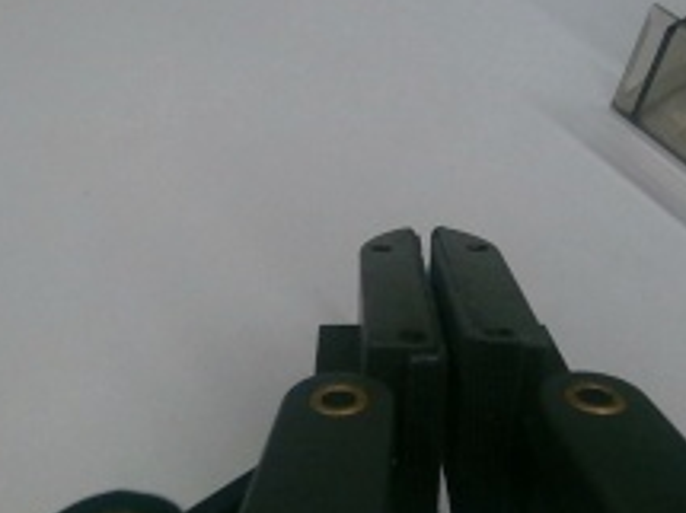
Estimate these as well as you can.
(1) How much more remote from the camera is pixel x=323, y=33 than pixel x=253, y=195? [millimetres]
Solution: Pixel x=323, y=33 is 33 mm farther back.
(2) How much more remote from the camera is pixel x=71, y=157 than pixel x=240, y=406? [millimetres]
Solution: Pixel x=71, y=157 is 33 mm farther back.
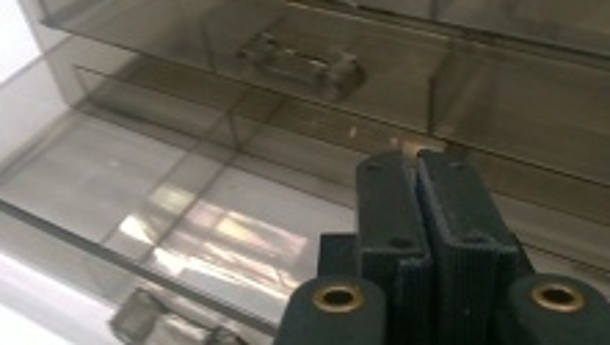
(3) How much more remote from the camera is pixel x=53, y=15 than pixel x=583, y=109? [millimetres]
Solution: Pixel x=53, y=15 is 82 mm farther back.
